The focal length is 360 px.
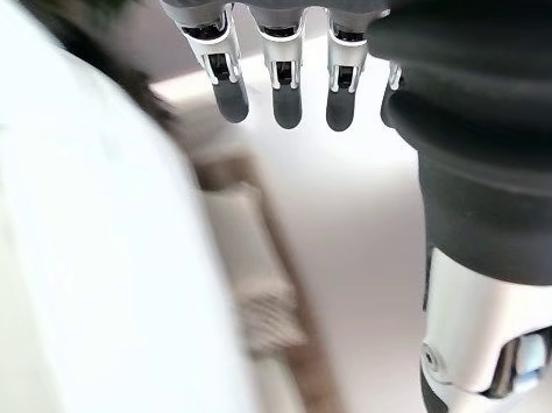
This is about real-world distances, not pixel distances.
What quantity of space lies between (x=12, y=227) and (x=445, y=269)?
2.061ft

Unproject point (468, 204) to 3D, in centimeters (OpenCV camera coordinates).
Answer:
(4.1, 0.0, 7.3)

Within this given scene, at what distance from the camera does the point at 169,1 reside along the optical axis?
96 millimetres

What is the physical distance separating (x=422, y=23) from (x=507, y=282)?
0.105 meters

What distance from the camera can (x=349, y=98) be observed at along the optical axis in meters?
0.150

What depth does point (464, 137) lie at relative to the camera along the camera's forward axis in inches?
2.45

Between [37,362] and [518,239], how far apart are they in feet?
2.023

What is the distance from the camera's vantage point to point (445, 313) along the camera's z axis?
0.151 m

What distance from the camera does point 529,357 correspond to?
140mm

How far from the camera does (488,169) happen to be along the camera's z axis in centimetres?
6.0

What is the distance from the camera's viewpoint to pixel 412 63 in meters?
0.059

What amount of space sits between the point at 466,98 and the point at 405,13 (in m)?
0.017

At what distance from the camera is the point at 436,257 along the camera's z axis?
140 millimetres

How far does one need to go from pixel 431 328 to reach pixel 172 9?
0.545ft

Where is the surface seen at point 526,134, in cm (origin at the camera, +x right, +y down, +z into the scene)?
(4.2, -1.2, 5.7)

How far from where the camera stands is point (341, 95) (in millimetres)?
139

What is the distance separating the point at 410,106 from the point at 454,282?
94 millimetres

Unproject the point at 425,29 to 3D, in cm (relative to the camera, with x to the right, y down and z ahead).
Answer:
(2.3, -2.7, 5.4)
